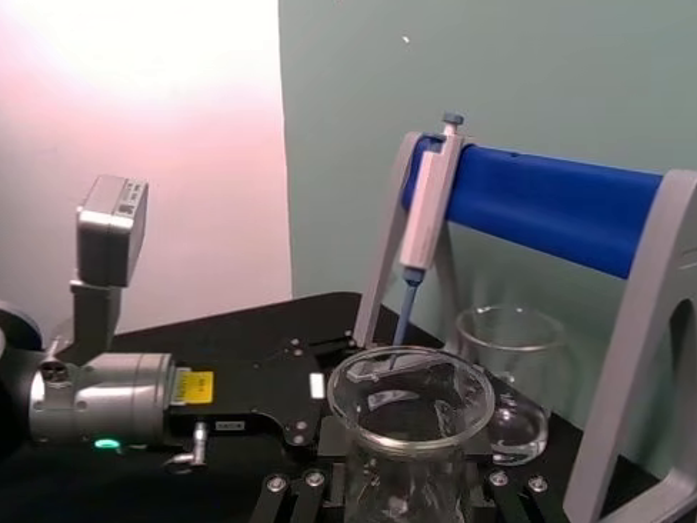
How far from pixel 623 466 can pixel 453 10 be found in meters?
0.485

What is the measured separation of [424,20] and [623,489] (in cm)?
52.5

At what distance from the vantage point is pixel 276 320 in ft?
2.478

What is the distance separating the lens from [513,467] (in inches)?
19.10

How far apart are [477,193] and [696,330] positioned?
0.192 meters

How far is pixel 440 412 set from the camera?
169mm

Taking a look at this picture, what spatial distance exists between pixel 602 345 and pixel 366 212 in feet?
1.381

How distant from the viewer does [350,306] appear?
31.71 inches

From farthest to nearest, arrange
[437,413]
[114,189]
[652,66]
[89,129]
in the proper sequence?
[89,129] → [652,66] → [114,189] → [437,413]

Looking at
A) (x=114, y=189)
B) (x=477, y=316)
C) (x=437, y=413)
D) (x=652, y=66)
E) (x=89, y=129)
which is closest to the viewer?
(x=437, y=413)

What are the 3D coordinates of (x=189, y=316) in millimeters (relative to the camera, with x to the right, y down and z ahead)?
(-301, 104, 1083)

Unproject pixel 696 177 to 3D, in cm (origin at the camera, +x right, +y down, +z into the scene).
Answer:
(20.2, -4.9, 31.5)

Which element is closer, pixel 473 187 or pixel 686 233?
pixel 686 233

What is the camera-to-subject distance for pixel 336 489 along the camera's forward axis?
0.483 ft

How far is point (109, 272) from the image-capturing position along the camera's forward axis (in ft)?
0.883

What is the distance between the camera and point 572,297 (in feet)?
1.727

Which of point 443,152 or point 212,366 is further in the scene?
point 443,152

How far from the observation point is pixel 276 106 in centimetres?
101.9

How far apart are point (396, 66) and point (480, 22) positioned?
160 mm

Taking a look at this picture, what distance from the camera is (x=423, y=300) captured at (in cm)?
74.2

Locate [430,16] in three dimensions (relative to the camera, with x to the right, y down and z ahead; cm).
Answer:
(9.4, -28.1, 63.5)

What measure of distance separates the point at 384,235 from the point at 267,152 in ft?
1.837

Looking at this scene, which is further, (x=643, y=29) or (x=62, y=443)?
(x=643, y=29)
